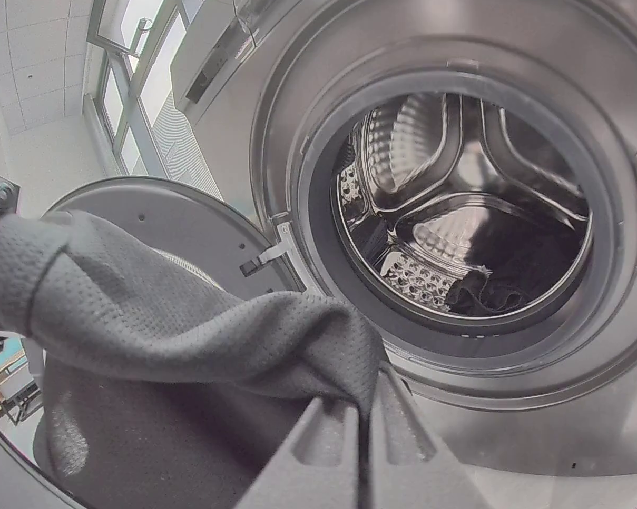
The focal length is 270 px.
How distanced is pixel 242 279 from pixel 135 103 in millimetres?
2953

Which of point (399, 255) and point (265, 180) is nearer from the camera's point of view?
point (265, 180)

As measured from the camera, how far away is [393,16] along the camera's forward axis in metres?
0.146

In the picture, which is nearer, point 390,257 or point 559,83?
point 559,83

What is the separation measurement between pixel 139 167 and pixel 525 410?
3.566m

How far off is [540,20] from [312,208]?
0.270m

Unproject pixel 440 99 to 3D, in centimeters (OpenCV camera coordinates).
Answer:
(20.6, -26.4, 39.2)

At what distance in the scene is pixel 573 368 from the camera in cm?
19.2

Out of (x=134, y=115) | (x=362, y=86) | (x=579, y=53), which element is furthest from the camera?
(x=134, y=115)

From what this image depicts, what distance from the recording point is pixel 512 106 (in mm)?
129

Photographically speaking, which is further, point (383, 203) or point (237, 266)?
point (383, 203)

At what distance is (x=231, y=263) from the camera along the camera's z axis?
33.3 cm

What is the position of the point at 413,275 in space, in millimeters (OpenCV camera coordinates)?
(197, 47, 555)

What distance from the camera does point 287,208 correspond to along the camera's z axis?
0.334 m

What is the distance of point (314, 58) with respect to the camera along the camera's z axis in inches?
8.05

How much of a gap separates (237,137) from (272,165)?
0.062 metres

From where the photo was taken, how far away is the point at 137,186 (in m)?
0.297

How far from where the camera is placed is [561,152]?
4.89 inches

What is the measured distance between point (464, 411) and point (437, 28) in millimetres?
428

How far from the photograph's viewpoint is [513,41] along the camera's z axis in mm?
111

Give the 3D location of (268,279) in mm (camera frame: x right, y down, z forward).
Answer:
(-62, 32, 345)

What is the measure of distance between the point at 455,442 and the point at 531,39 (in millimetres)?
531

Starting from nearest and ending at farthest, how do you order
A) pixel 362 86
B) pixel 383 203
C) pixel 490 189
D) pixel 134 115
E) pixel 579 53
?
pixel 579 53 → pixel 362 86 → pixel 490 189 → pixel 383 203 → pixel 134 115
